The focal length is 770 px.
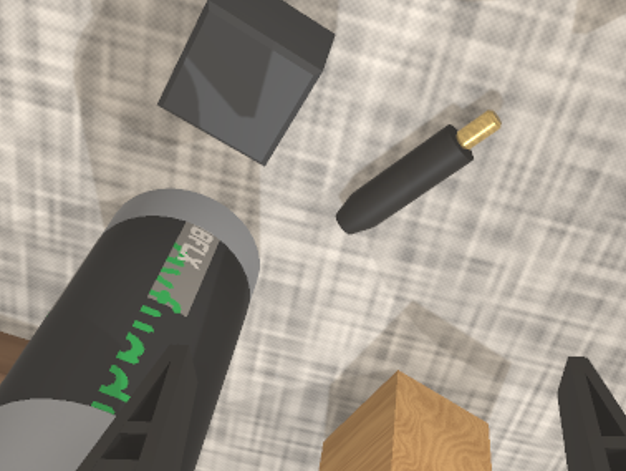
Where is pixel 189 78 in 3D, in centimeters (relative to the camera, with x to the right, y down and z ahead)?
(-2.6, -3.4, 17.1)

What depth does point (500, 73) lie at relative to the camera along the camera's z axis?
18.8 cm

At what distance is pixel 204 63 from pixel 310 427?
14.1 centimetres

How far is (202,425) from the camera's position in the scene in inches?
6.77

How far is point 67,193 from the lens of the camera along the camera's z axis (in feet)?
0.738

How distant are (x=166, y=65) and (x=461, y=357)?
12.2 centimetres

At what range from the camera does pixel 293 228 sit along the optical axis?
8.68 inches

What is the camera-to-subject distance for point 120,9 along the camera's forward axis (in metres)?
0.194

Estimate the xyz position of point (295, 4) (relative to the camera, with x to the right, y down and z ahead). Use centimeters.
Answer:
(-0.4, -5.5, 18.7)

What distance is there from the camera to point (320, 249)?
22.3cm

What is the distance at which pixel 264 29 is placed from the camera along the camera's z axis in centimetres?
16.7

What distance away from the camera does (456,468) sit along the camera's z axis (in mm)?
224
